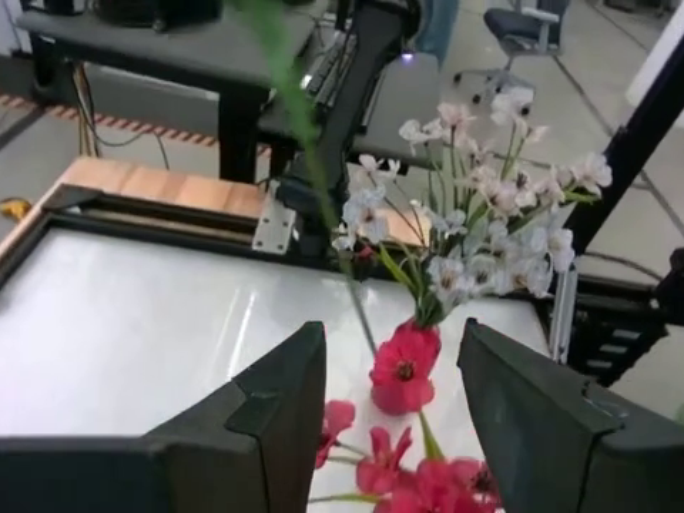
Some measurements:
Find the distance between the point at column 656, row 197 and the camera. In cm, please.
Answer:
approx. 283.4 cm
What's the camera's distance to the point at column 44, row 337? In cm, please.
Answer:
approx. 53.4 cm
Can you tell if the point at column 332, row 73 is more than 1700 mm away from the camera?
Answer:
no
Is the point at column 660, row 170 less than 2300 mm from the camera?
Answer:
no
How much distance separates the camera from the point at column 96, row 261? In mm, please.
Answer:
approx. 628 mm
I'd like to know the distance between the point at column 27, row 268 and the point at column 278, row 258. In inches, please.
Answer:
approx. 12.7 in
